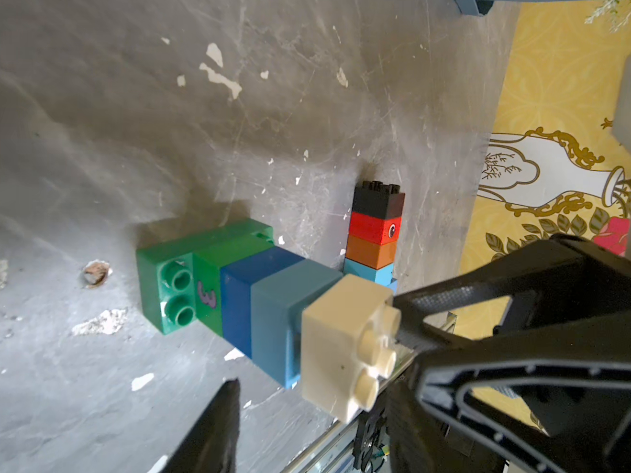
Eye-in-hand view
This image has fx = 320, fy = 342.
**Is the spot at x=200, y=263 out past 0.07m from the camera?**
Yes

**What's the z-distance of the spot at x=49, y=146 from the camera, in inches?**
Close to 4.1in.

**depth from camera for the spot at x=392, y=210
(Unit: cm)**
The camera is 25.6cm from the spot at x=392, y=210.

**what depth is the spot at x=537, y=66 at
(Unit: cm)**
It's roughly 60.3cm from the lens.

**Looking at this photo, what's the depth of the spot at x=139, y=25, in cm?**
I'd estimate 11.6cm.

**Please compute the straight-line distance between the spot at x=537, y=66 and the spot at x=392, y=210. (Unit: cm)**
57.7cm

